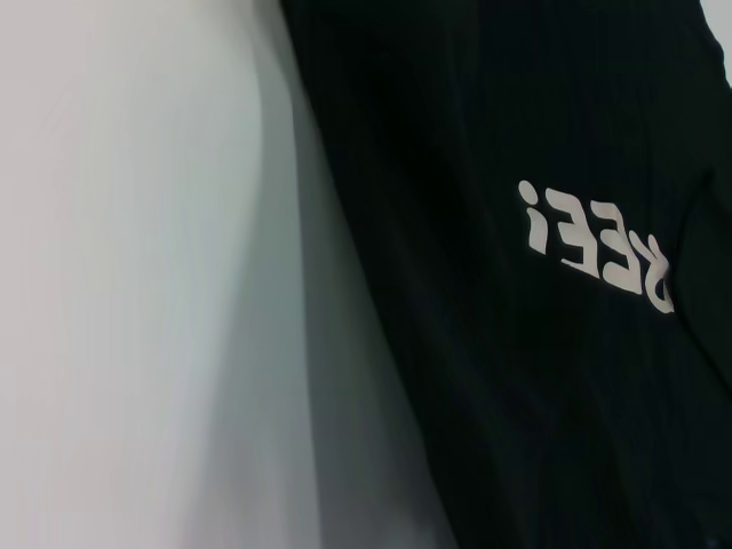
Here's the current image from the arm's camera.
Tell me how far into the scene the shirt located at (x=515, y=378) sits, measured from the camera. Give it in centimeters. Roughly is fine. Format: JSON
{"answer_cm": 28}
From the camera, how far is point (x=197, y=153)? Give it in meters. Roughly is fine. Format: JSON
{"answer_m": 0.23}
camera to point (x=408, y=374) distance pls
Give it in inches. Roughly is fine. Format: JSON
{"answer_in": 10}
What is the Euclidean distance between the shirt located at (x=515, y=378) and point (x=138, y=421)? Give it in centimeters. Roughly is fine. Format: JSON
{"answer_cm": 15}
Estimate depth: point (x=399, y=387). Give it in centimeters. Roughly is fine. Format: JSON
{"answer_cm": 25}
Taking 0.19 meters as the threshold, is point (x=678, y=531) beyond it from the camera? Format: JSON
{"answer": true}
